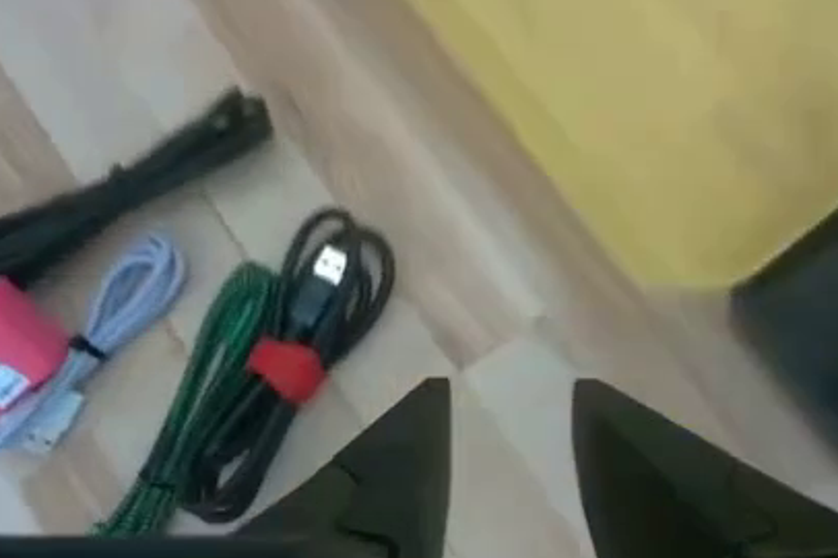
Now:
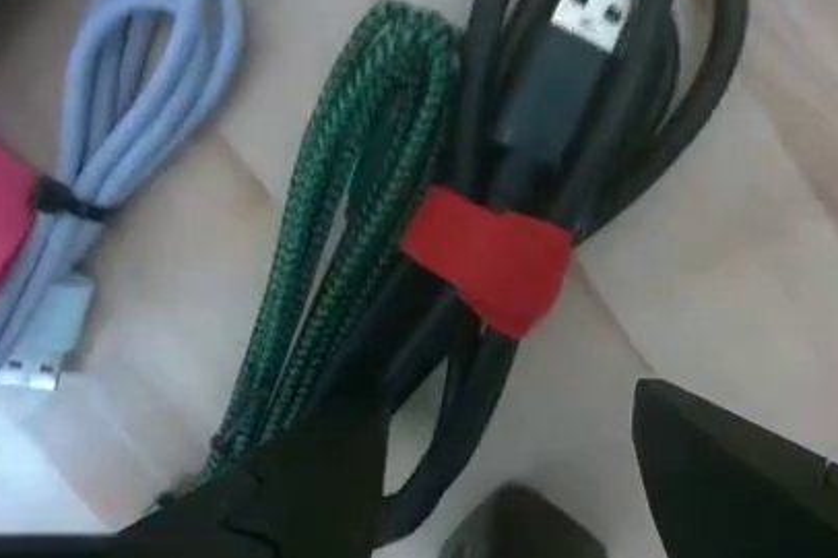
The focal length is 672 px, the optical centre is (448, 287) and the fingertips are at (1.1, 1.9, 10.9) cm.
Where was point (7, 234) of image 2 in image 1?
[55, 359]
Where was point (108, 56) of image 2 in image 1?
[117, 283]
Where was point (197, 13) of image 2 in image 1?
[165, 265]
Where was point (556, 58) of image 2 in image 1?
[313, 286]
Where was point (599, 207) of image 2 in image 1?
[335, 345]
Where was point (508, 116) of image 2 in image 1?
[294, 308]
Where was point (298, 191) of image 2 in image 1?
[200, 337]
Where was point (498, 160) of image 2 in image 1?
[288, 325]
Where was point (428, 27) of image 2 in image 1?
[263, 272]
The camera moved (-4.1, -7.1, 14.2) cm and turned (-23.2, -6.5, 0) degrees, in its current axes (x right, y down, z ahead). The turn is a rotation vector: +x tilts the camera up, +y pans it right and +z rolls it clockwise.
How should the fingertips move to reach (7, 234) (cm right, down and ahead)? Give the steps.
In image 1: (55, 359)
Lens distortion: small
Corrected for the turn = (55, 359) rotated by (23.2, 6.5, 0) degrees = (139, 84)
Disparity in y = 84 - 234 = -150 px
Pixels from centre = 84 - 287 = -203 px
Depth = (focal length × move down - pixels from centre × move ahead) / disparity = (672 × (-7.1) - (-203) × 14.2) / (-150) = (-4771.2 - (-2882.6)) / (-150) = -1888.6 / (-150) = 12.6 cm
Right of the camera = (x - centre x) × depth / focal length = (7 - 448) × 12.6 / 672 = -8.3 cm
Down from the camera = (y - centre y) × depth / focal length = (234 - 287) × 12.6 / 672 = -1.0 cm
Offset = (right, down, depth) - fingertips = (-8.3, -1.0, 12.6) - (1.1, 1.9, 10.9) = (-9.4, -2.9, 1.7) cm
Between the fingers? no
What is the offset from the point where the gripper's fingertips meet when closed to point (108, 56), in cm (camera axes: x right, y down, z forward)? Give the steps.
In image 1: (117, 283)
Lens distortion: small
Corrected for the turn = (117, 283) rotated by (23.2, 6.5, 0) degrees = (184, 2)
Disparity in x = 184 - 108 = 76 px
Pixels from centre = 184 - 448 = -264 px
Depth = (focal length × move right - pixels from centre × move ahead) / disparity = (672 × (-4.1) - (-264) × 14.2) / 76 = (-2755.2 - (-3748.8)) / 76 = 993.6 / 76 = 13.1 cm
Right of the camera = (x - centre x) × depth / focal length = (108 - 448) × 13.1 / 672 = -6.6 cm
Down from the camera = (y - centre y) × depth / focal length = (56 - 287) × 13.1 / 672 = -4.5 cm
Offset = (right, down, depth) - fingertips = (-6.6, -4.5, 13.1) - (1.1, 1.9, 10.9) = (-7.7, -6.4, 2.2) cm
Between the fingers? no
